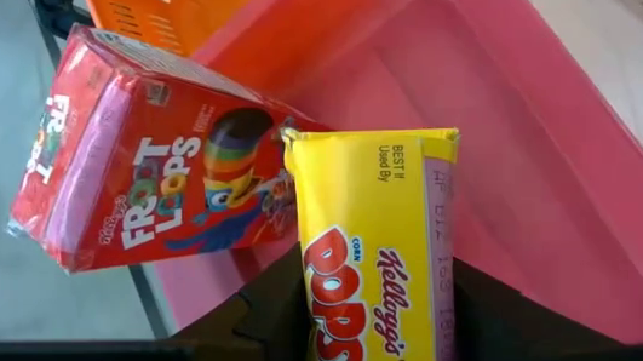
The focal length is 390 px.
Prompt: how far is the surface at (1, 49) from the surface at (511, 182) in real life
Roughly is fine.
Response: 100 inches

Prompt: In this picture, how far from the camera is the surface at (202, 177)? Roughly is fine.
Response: 6 inches

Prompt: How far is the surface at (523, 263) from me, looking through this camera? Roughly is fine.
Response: 7 inches

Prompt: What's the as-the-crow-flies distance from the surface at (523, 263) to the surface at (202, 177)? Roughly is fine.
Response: 6 inches

